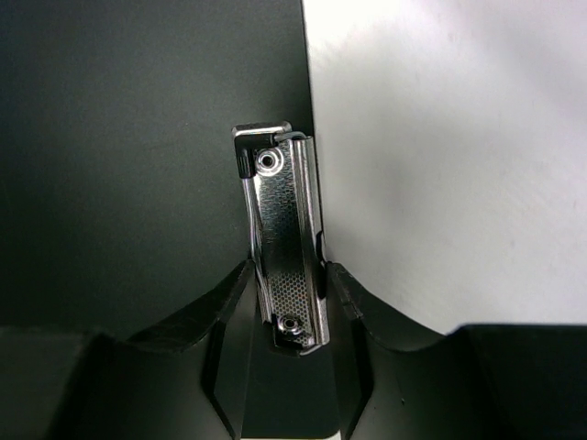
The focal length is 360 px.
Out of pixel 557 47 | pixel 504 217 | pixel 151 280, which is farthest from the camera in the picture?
pixel 151 280

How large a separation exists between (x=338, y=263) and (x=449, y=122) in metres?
0.07

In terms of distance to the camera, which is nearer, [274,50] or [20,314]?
[274,50]

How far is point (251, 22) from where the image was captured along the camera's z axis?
123mm

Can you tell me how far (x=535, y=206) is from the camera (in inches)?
5.26

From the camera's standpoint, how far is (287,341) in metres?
0.14

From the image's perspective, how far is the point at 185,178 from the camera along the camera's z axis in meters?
0.14

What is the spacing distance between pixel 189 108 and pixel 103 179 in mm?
48

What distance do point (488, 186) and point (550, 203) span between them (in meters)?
0.02

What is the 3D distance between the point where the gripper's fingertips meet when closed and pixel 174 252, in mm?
51

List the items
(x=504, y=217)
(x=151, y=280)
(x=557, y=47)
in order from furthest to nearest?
(x=151, y=280), (x=504, y=217), (x=557, y=47)

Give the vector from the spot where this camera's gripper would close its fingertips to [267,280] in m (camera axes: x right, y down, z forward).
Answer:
(-0.007, -0.001, -0.033)

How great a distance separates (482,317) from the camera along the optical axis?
15.2cm

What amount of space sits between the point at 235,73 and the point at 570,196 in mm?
130

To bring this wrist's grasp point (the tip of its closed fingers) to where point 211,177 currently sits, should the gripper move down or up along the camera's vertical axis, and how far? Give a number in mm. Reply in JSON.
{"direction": "up", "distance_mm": 37}

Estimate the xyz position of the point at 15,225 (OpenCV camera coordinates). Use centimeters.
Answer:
(-12.4, 0.3, 16.1)

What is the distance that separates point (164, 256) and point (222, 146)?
5.6 centimetres

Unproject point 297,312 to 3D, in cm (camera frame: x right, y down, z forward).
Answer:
(0.3, 3.7, 14.1)

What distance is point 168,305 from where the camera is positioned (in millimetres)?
167

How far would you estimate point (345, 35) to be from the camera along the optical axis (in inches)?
4.76

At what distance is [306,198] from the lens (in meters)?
0.13

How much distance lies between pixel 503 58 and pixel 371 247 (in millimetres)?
80

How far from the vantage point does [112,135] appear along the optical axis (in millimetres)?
141

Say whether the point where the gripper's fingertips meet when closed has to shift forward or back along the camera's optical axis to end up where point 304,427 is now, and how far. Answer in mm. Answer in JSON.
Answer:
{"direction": "forward", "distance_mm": 31}

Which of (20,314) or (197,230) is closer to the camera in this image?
(197,230)

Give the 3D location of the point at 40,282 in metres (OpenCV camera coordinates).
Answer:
(-0.119, 0.031, 0.170)

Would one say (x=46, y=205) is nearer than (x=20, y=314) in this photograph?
Yes
